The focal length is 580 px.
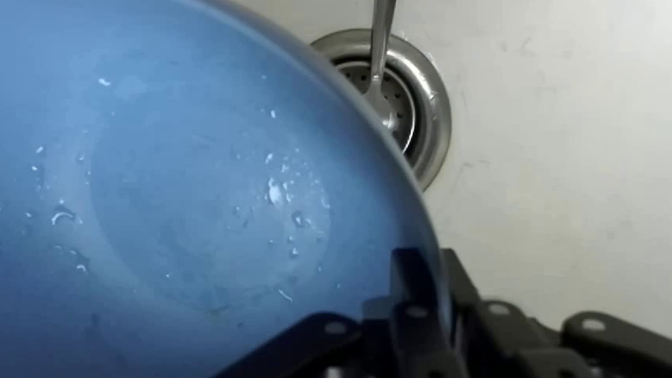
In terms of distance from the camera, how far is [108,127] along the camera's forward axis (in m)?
0.183

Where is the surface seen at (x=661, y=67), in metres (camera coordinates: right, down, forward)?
(0.198, -0.073, 0.361)

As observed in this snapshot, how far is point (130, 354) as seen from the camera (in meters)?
0.205

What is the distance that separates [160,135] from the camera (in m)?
0.186

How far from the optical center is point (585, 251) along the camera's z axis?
0.378m

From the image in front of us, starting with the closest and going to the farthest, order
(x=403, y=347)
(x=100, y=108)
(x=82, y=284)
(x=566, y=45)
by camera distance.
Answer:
(x=403, y=347), (x=100, y=108), (x=82, y=284), (x=566, y=45)

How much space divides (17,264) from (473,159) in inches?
10.15

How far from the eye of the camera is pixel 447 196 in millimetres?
359

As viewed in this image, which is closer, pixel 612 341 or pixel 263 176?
pixel 612 341

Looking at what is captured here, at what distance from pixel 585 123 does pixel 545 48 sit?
0.177 ft

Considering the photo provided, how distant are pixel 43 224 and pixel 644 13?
34.4cm

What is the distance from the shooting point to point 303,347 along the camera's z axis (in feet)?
0.366

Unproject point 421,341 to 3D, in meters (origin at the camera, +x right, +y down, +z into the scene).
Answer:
(0.017, 0.030, 0.111)

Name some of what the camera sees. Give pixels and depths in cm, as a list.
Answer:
- bowl [145, 188]: 19.6 cm

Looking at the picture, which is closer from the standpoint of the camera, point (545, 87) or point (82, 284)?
point (82, 284)

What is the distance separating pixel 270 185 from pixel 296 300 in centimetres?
4.5

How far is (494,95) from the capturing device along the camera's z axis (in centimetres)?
35.1

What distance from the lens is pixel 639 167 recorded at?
0.372 meters
